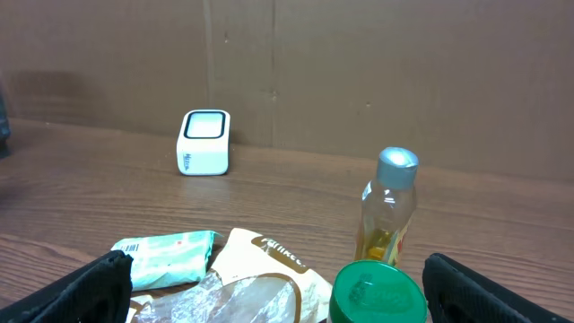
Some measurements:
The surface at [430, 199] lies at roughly 0.471 meters from the camera.
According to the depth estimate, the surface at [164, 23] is 0.599 meters from the camera.
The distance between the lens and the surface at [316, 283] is 0.258 meters.
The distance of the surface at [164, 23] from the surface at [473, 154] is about 0.667 meters.
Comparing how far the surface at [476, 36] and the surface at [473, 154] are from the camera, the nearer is the surface at [476, 36].
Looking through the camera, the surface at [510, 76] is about 0.484 meters away.
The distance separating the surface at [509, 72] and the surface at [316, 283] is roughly 0.487 meters.
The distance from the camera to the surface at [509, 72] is 0.481 meters.
